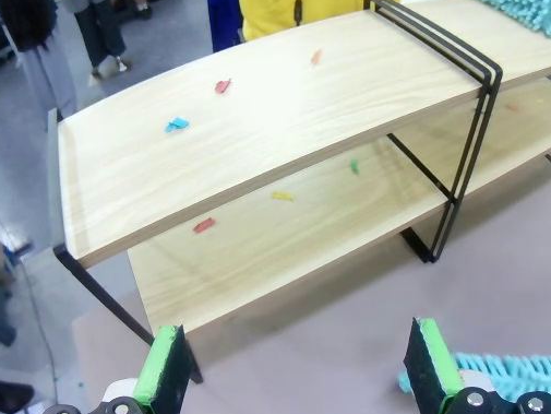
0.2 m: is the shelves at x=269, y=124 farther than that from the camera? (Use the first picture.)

Yes.

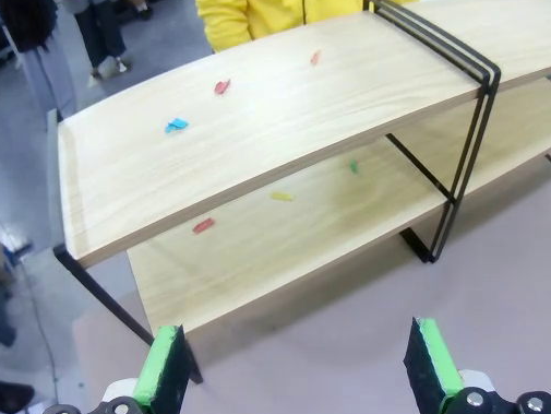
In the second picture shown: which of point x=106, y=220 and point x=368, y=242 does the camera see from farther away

Probably point x=368, y=242.

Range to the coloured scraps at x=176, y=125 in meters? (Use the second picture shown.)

0.341 m, roughly.

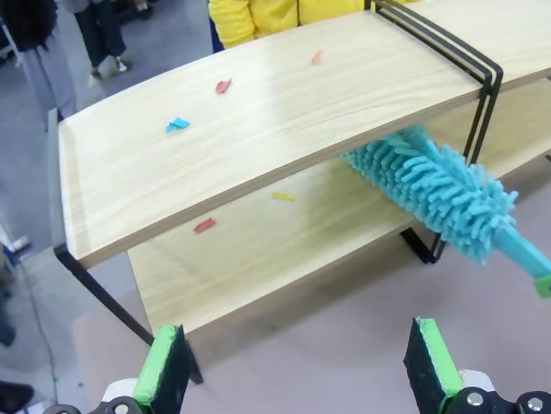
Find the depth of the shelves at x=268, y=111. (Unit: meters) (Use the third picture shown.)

About 0.338 m.

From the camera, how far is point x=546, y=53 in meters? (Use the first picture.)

Estimated at 0.375 m.

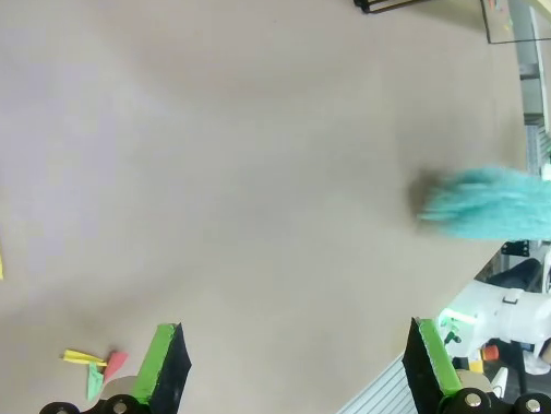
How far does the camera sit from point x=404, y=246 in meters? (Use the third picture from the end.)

That's 0.629 m.

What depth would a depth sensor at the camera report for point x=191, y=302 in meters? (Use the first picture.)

0.436 m, roughly.

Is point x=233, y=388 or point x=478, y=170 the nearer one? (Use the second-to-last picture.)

The nearer one is point x=478, y=170.

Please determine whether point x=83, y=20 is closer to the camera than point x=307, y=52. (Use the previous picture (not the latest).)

No.

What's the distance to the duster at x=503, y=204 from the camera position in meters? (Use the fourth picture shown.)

Maybe 0.435 m.

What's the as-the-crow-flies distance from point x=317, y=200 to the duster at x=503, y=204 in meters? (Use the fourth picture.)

Roughly 0.266 m.

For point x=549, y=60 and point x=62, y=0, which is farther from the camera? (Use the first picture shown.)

Point x=62, y=0, I'd say.

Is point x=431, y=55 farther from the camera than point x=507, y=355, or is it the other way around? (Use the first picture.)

It would be point x=507, y=355.

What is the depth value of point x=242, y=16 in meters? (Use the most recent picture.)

0.272 m.

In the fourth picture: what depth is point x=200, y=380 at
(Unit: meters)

Depth: 0.269 m.

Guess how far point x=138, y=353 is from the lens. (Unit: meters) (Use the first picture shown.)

Looks like 0.565 m.

